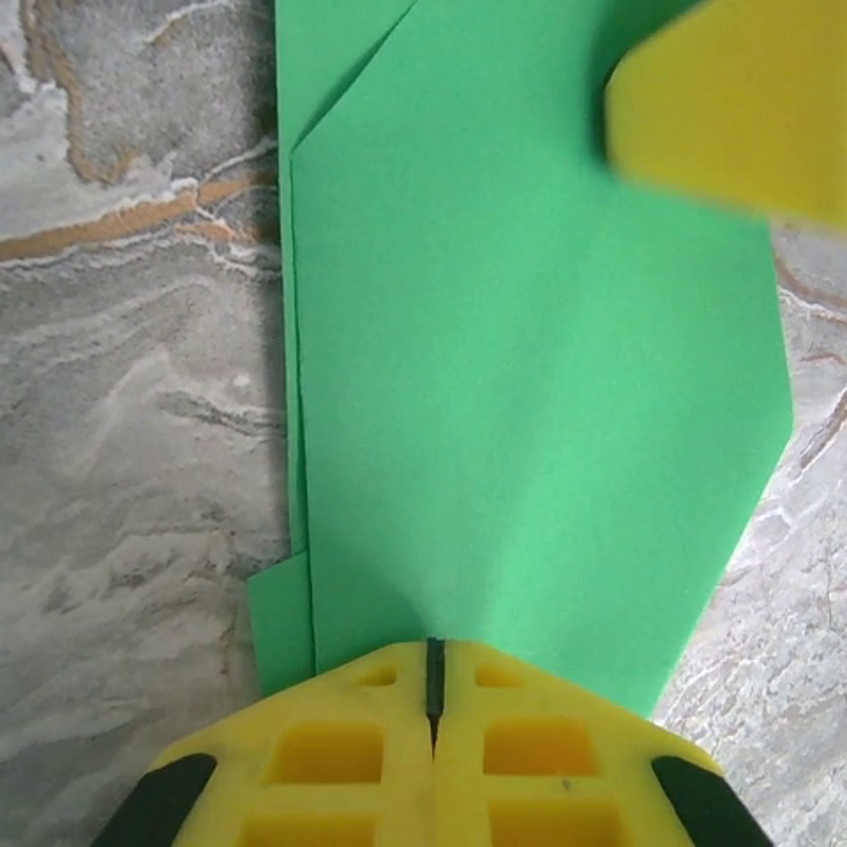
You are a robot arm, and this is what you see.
Estimate how far the green paper at (544, 387) sits to the left or right of the gripper tips. Use meters. right: 0.016
if the hand moves 0.05 m straight ahead, does it still fall short of the green paper at (544, 387)
Return a boolean. false
In the wrist image, what vertical offset does the green paper at (544, 387) have from the end effector's pointing axis in meters? up: 0.034
